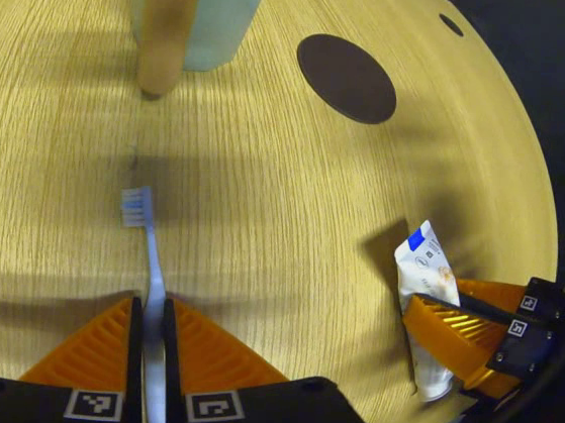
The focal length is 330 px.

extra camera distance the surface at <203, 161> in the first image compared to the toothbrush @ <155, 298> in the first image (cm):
4.3
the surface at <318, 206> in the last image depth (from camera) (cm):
22.2
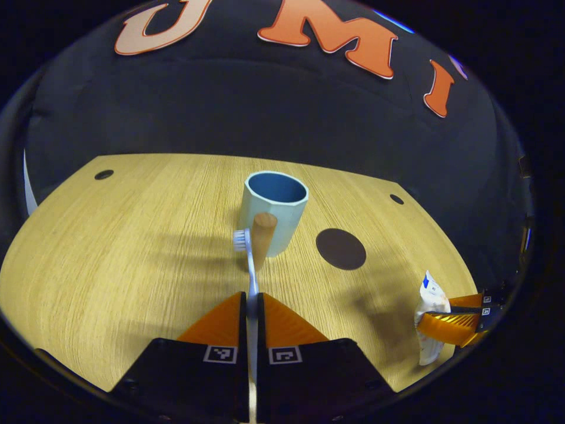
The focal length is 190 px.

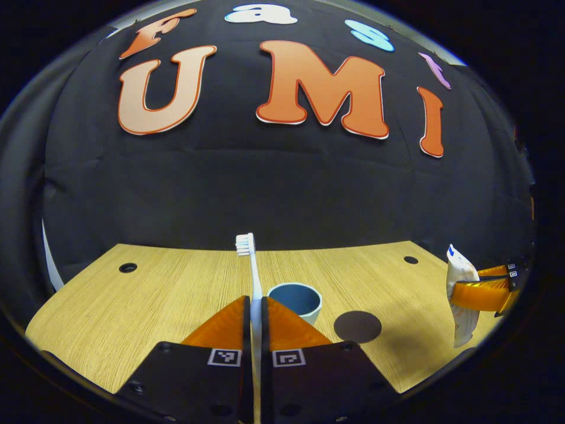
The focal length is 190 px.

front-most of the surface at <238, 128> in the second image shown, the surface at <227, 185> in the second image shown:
surface at <227, 185> in the second image shown
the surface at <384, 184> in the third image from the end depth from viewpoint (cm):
25.7
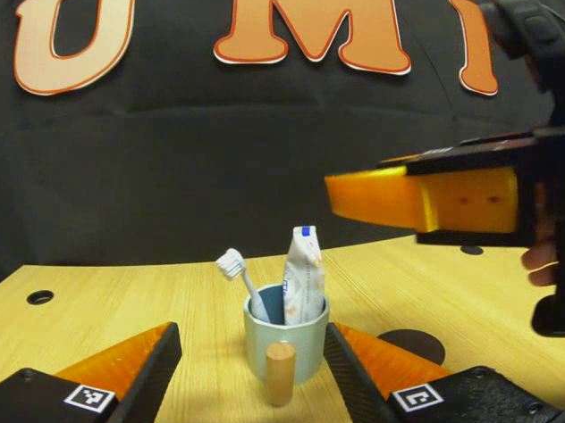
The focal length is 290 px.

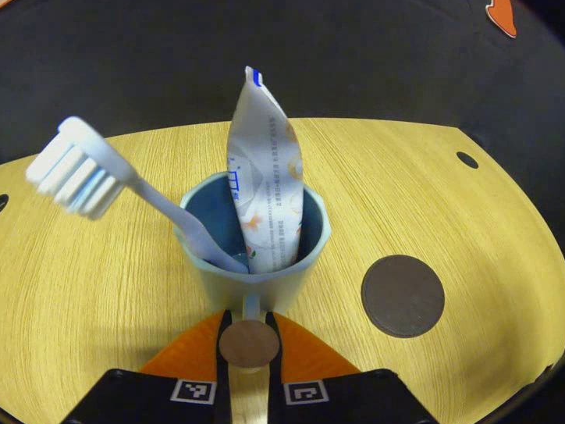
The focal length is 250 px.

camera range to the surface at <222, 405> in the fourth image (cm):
22.0
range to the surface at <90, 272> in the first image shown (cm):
15.0
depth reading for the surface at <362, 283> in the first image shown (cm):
22.6
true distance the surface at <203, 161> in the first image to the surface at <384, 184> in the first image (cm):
14.9
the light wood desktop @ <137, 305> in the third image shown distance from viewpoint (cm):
25.5
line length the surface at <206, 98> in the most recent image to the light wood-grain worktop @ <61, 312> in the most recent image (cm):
39.1
